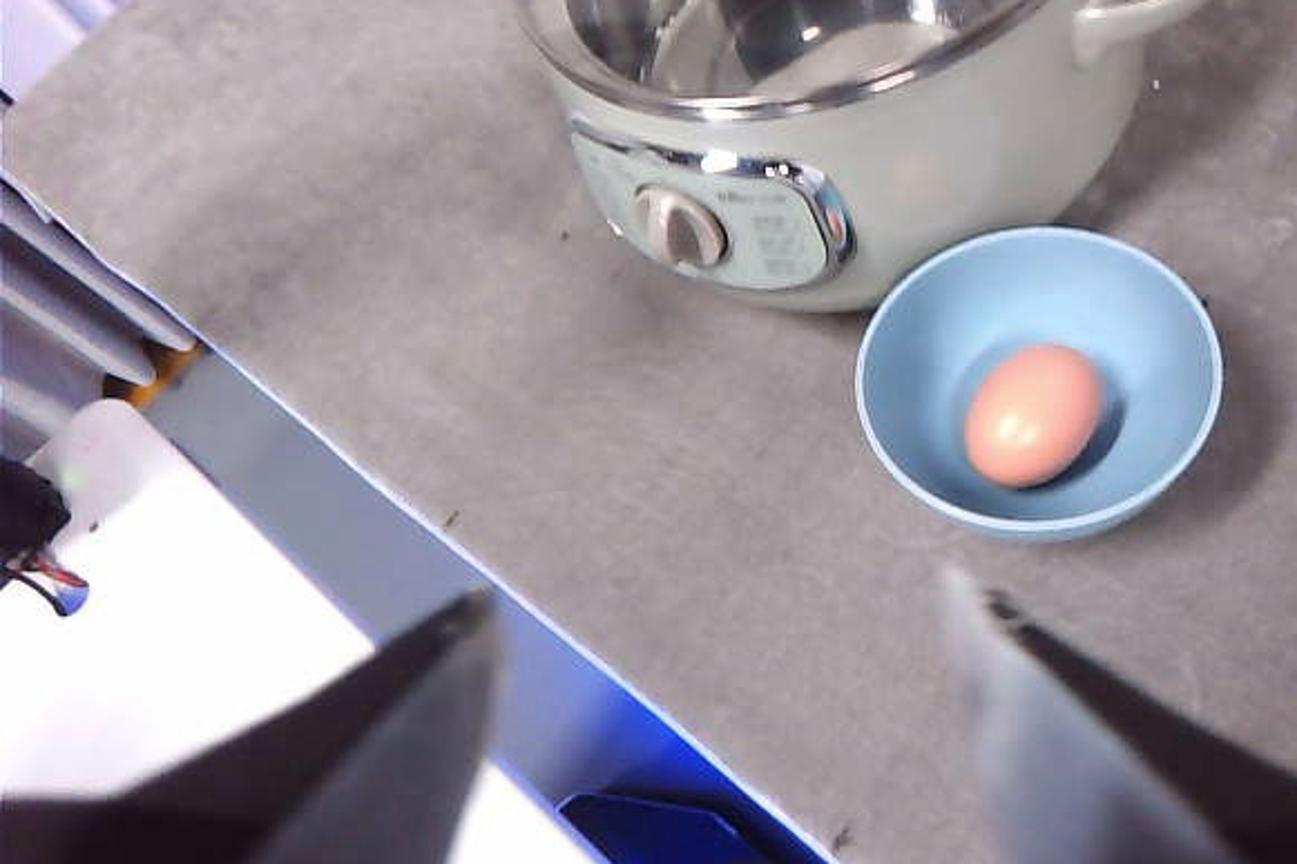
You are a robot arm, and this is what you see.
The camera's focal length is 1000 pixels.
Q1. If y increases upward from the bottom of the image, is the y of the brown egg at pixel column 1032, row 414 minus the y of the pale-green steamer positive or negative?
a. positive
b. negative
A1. b.

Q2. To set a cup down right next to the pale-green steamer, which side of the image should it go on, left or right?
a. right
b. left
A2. a.

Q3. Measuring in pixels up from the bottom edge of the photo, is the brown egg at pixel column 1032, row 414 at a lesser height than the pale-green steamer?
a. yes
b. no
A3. a.

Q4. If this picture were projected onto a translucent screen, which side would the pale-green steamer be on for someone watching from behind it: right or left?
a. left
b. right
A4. a.

